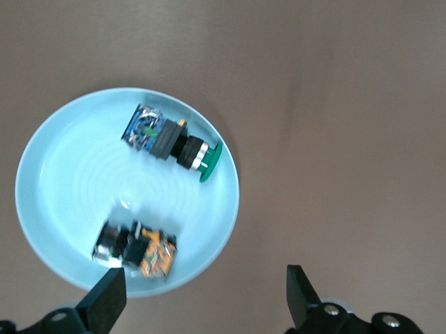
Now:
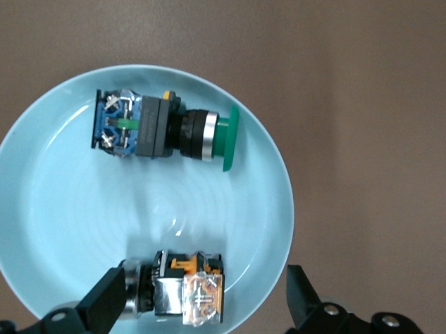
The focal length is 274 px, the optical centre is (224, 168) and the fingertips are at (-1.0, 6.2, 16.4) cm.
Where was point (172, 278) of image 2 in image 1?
[142, 241]
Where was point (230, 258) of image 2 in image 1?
[181, 239]
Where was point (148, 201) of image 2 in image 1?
[138, 184]
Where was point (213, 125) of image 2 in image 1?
[204, 152]
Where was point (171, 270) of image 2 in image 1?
[142, 236]
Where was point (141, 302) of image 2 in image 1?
[114, 250]
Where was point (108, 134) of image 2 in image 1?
[135, 134]
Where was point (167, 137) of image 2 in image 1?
[173, 148]
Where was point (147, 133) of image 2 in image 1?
[161, 142]
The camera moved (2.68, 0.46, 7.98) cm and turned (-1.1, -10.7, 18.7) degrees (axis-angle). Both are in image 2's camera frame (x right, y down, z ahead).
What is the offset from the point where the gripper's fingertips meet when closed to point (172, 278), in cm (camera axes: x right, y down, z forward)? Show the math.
Match in image 1: (142, 241)
Lens distortion: small
Corrected for the turn = (142, 241) rotated by (1.1, 10.7, -18.7) degrees = (220, 247)
Disparity in x = 220 - 172 = 48 px
Pixels from centre = 220 - 224 = -4 px
Depth = (focal length * move right - pixels from centre * move ahead) / disparity = (274 * 2.68 - (-4) * 7.98) / 48 = (734.32 - (-31.92)) / 48 = 766.24 / 48 = 16.0 cm
Right of the camera = (x - centre x) * depth / focal length = (172 - 224) * 16.0 / 274 = -3.0 cm
Down from the camera = (y - centre y) * depth / focal length = (278 - 168) * 16.0 / 274 = 6.4 cm
Offset = (right, down, depth) - fingertips = (-3.0, 6.4, 16.0) - (-1.0, 6.2, 16.4) = (-2.0, 0.2, -0.4) cm
Between the fingers? maybe
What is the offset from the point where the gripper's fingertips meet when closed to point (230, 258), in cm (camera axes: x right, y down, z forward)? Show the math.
Match in image 1: (181, 239)
Lens distortion: small
Corrected for the turn = (181, 239) rotated by (1.1, 10.7, -18.7) degrees = (256, 235)
Disparity in x = 256 - 230 = 26 px
Pixels from centre = 256 - 224 = 32 px
Depth = (focal length * move right - pixels from centre * move ahead) / disparity = (274 * 2.68 - 32 * 7.98) / 26 = (734.32 - 255.36) / 26 = 478.96 / 26 = 18.4 cm
Right of the camera = (x - centre x) * depth / focal length = (230 - 224) * 18.4 / 274 = 0.4 cm
Down from the camera = (y - centre y) * depth / focal length = (258 - 168) * 18.4 / 274 = 6.0 cm
Offset = (right, down, depth) - fingertips = (0.4, 6.0, 18.4) - (-1.0, 6.2, 16.4) = (1.4, -0.2, 2.0) cm
Between the fingers? no
